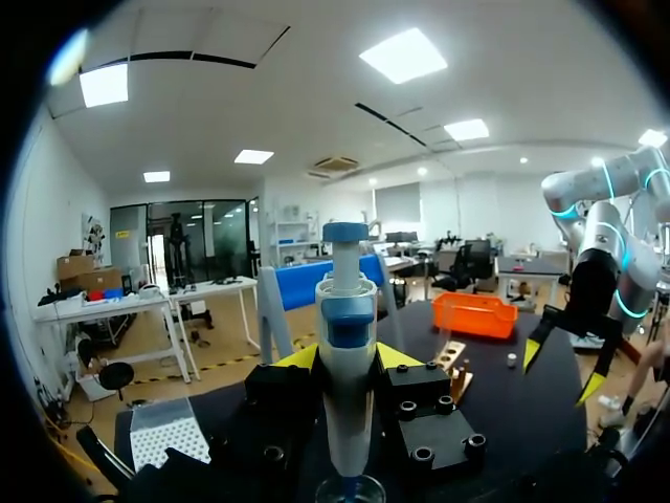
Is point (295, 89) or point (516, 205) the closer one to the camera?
point (295, 89)

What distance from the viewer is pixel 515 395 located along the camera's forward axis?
0.288m

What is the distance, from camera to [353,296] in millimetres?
85

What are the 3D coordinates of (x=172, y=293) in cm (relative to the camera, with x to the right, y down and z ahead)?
(-136.2, 24.4, 133.6)

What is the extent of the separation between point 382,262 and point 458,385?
0.321 meters

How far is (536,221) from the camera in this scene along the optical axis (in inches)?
139.34

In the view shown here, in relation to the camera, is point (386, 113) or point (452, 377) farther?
point (386, 113)

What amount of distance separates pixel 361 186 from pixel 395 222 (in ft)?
4.599

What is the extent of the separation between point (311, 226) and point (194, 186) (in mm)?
3195

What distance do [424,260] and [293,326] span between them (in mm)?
1839

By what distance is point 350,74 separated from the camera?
1.557m

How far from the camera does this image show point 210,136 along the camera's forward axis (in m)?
2.334

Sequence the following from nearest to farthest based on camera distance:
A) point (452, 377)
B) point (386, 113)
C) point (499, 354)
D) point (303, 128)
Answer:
point (452, 377)
point (499, 354)
point (386, 113)
point (303, 128)

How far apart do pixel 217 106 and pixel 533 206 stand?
5.902 meters

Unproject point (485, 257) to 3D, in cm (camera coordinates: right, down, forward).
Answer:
(211.5, -8.3, 292.9)

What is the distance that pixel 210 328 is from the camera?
8.112ft

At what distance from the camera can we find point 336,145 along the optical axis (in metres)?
3.344

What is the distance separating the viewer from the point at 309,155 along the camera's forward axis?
371.4 cm

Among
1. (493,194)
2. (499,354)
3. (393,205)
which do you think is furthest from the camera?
(393,205)

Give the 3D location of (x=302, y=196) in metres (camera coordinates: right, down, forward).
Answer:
(-1.089, -1.622, 5.218)

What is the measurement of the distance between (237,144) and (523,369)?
12.575 ft

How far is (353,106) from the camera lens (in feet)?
7.112

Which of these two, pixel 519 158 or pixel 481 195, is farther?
pixel 481 195
